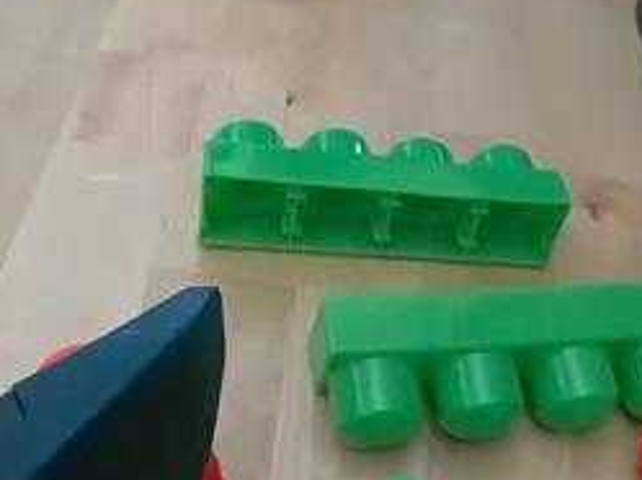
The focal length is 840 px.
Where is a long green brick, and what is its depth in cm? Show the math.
Location: (591, 341)
Edge pixels: (504, 291), (510, 427)
Apparent span = √((510 − 504)² + (427 − 291)²) = 136 px
Actual span ≈ 4.1 cm
Depth = focal length × actual span / apparent span = 840 × 4.1 / 136 = 25.3 cm
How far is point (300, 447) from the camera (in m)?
0.247
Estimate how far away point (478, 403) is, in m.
0.242
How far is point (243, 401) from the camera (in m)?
0.253
